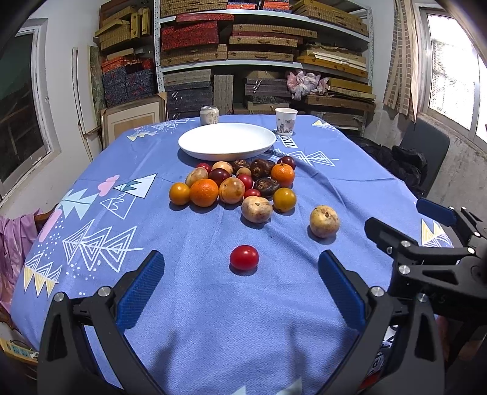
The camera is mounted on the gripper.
Question: Determine which object is narrower in real life: the pale round fruit at (323, 218) or the red tomato at (244, 258).
A: the red tomato B: the pale round fruit
Answer: A: the red tomato

Question: If a person carried the red tomato at (244, 258) to the white plate at (227, 140), would they be moving it farther from the camera or closer to the camera?
A: closer B: farther
Answer: B: farther

Question: Which direction, right or left, would a robot push the red tomato at (244, 258) to get it to the pale round fruit at (323, 218)?
A: left B: right
Answer: B: right

Question: To reach the blue cloth at (212, 331), does the pale round fruit at (323, 218) need to go left or right, judging by the image?
A: right B: left
Answer: B: left

